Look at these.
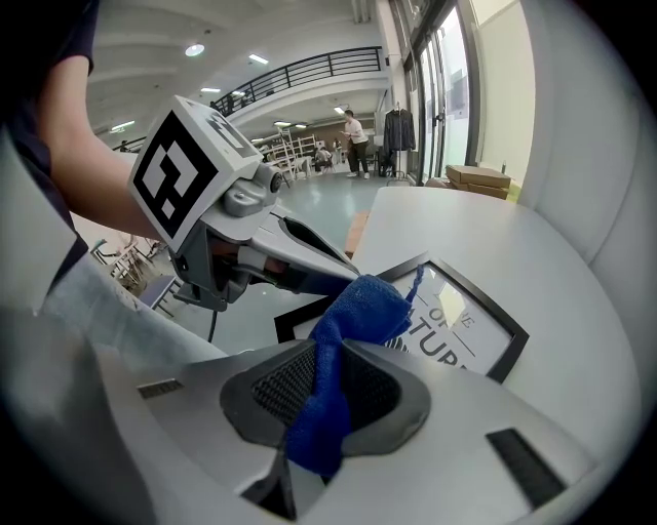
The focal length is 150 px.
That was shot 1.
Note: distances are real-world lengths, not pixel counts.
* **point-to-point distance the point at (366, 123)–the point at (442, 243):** 519 cm
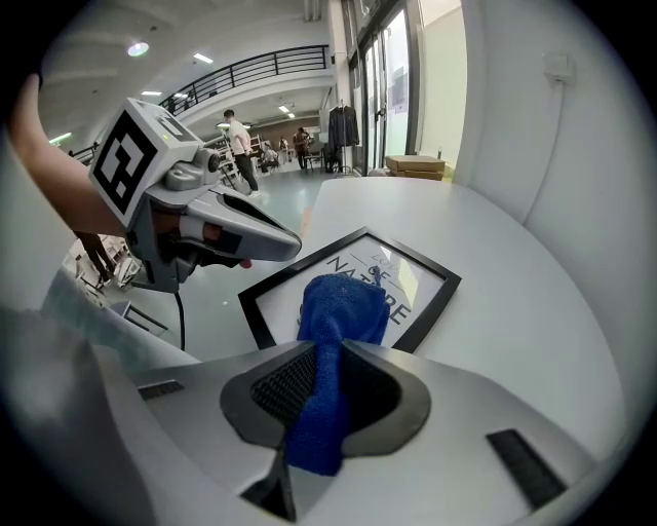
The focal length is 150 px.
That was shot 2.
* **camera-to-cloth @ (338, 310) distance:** 11 cm
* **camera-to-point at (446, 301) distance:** 13 cm
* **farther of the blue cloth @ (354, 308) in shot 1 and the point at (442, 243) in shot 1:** The point at (442, 243) in shot 1
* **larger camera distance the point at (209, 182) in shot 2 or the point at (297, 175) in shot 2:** The point at (297, 175) in shot 2
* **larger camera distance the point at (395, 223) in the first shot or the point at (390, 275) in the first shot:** The point at (395, 223) in the first shot
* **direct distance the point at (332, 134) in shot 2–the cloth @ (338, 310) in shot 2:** 349 cm
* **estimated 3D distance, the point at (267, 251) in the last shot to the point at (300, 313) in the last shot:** 7 cm
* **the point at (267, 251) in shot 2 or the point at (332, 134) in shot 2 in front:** The point at (267, 251) in shot 2
